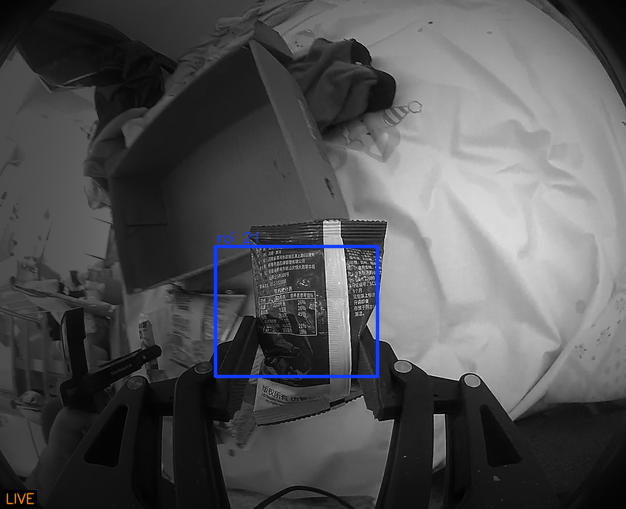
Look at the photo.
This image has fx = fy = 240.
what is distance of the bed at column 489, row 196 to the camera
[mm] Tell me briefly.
152 mm, roughly.
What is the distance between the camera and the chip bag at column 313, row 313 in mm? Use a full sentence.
The chip bag at column 313, row 313 sits about 100 mm away.
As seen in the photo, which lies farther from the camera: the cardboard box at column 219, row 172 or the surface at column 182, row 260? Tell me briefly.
The surface at column 182, row 260, by depth.
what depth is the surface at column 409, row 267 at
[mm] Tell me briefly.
184 mm or so.
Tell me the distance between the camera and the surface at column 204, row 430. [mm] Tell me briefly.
Roughly 48 mm from the viewpoint.
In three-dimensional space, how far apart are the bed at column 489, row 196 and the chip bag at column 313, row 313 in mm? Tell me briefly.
About 178 mm, straight-line.
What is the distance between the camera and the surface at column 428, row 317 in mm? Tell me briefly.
Depth: 166 mm.
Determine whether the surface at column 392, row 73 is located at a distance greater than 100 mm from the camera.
Yes.
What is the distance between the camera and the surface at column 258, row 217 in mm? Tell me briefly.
Estimated at 270 mm.
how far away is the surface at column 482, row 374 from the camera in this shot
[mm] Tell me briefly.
128 mm from the camera.
